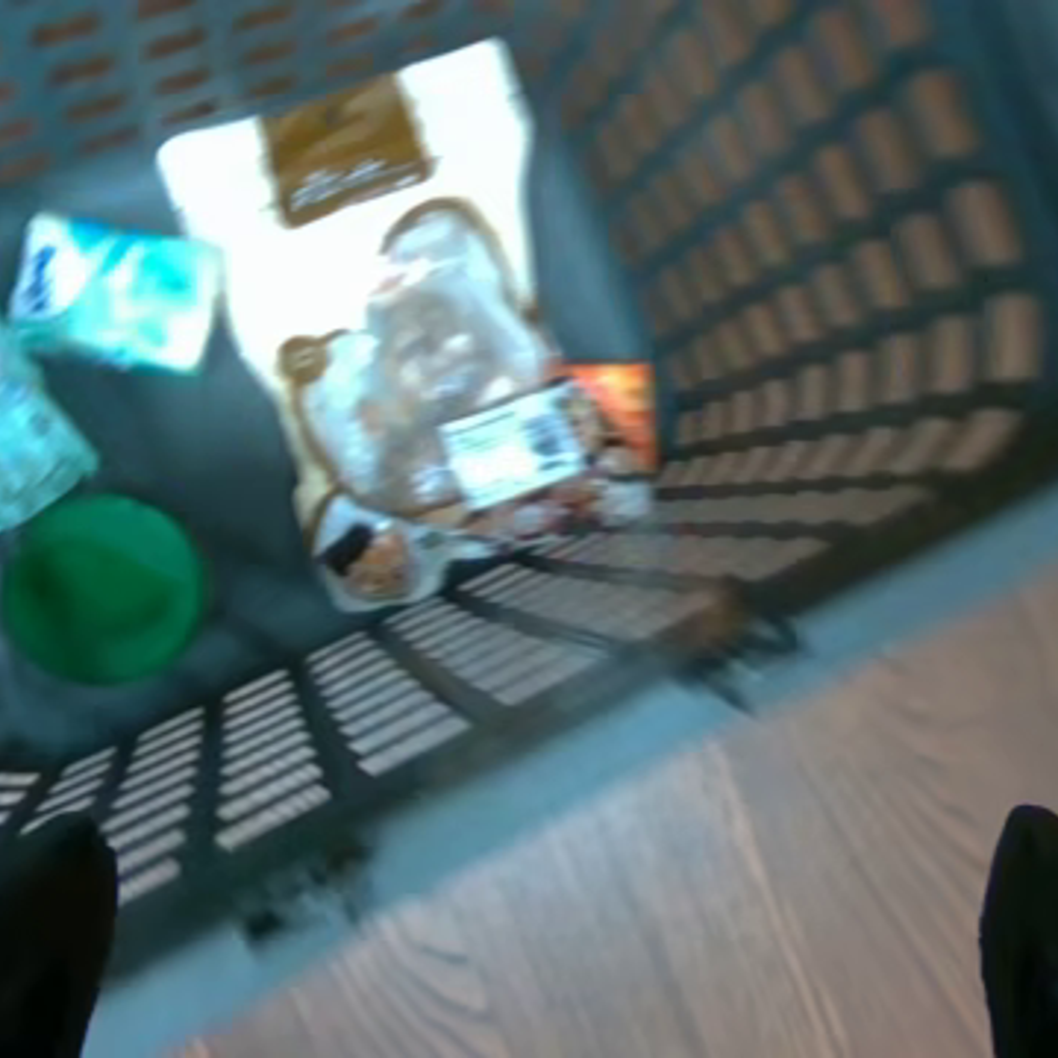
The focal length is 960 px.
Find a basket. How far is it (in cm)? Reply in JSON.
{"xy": [871, 216], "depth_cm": 31.5}
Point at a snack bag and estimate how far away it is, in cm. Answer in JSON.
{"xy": [354, 195], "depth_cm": 40.8}
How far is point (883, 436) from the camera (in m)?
0.318
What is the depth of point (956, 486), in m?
0.256
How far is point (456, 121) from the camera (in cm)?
41.8
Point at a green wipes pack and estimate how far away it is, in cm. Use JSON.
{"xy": [119, 289], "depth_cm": 38.6}
